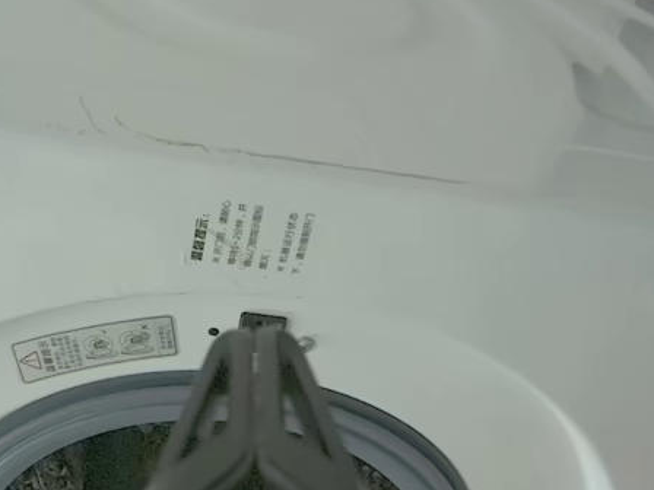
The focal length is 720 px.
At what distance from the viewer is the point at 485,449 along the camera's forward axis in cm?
40.7

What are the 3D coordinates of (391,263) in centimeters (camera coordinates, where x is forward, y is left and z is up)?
(30.4, -2.6, -0.8)

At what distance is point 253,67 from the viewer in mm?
354

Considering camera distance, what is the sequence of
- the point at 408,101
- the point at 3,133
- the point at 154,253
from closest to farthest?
1. the point at 3,133
2. the point at 154,253
3. the point at 408,101

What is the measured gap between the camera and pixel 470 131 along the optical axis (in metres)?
0.34

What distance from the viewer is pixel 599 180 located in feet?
1.06

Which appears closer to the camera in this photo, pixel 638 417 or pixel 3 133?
pixel 3 133

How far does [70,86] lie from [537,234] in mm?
199

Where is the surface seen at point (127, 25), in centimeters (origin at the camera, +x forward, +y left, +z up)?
(36.9, 10.2, 11.2)

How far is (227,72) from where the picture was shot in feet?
1.12

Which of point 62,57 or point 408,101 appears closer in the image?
point 62,57

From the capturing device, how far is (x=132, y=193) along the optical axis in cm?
27.4

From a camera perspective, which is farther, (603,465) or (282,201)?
(603,465)

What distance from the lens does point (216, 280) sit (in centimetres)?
30.0

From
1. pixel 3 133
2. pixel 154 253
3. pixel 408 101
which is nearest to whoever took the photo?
pixel 3 133

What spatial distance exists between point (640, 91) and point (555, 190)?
7.80 inches

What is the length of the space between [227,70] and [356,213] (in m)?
0.10

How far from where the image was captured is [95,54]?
0.32 meters

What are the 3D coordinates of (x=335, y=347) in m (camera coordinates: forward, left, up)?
(0.353, -0.004, -0.050)

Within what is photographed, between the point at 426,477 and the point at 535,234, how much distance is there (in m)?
0.17

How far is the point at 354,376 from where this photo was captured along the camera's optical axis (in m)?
0.37

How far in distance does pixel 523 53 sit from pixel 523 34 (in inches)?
2.00

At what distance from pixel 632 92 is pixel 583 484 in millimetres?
233
